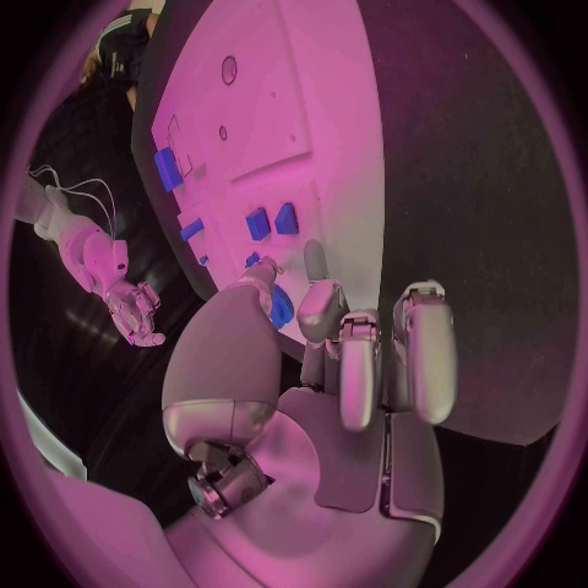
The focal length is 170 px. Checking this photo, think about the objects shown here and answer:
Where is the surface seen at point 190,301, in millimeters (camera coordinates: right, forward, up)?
(-756, 1053, -40)

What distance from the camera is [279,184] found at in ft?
0.423

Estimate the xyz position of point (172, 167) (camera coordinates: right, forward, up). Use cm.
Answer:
(-20.6, 20.1, 17.0)

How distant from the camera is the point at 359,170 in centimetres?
8.9

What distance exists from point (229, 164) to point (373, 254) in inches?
6.07

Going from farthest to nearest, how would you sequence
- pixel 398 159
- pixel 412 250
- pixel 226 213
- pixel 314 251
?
1. pixel 226 213
2. pixel 314 251
3. pixel 412 250
4. pixel 398 159

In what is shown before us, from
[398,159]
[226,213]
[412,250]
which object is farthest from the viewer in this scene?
[226,213]

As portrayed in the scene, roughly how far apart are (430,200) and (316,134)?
0.252ft

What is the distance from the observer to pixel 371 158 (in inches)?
3.15

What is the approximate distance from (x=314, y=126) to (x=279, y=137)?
30mm

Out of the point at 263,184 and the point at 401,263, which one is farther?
the point at 263,184

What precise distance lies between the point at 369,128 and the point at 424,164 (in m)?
0.034

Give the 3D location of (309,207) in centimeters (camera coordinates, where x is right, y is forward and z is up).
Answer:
(1.0, 12.6, 5.5)

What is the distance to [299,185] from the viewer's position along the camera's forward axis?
120 millimetres

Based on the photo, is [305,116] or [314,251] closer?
[305,116]

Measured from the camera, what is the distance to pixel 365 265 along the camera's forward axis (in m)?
0.129

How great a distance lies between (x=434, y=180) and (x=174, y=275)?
3.943ft

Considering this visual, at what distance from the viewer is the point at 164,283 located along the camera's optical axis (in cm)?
86.7

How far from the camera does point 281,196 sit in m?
0.134

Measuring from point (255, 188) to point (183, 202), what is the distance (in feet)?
0.714

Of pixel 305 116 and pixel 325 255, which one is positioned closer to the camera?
pixel 305 116

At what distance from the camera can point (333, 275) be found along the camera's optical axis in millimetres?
154

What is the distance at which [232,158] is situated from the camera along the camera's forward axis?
139 mm
